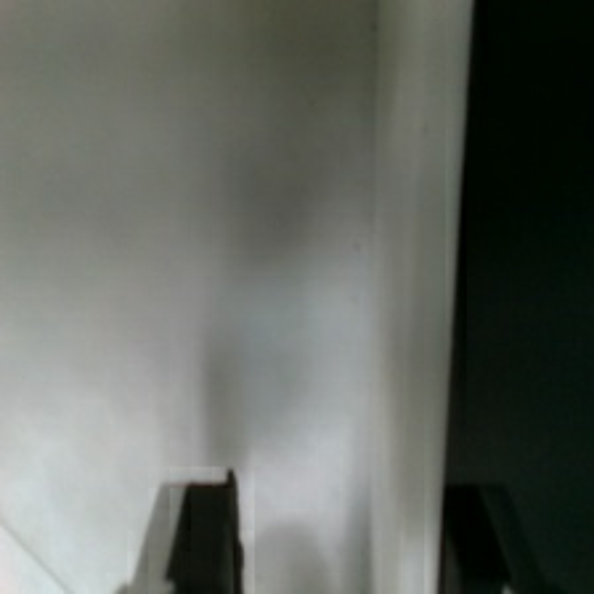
Need depth of the spot at (539,83) from the camera.
Measured from the camera, the spot at (539,83) is 90 millimetres away.
Need depth of the spot at (560,83) from the camera.
Measured from the camera, the spot at (560,83) is 90 millimetres away.
Need depth of the spot at (579,306) from the camera.
Measured from the camera, the spot at (579,306) is 100 millimetres away.
Need depth of the spot at (523,428) from the camera.
Measured from the camera, the spot at (523,428) is 105 millimetres away.
Need depth of the spot at (534,224) from the camera.
Measured from the camera, the spot at (534,224) is 95 millimetres away.
Need depth of the spot at (555,59) from the camera.
Measured from the camera, the spot at (555,59) is 89 millimetres away.
Depth to the spot at (529,189), please.
The spot at (529,189) is at a depth of 94 millimetres.
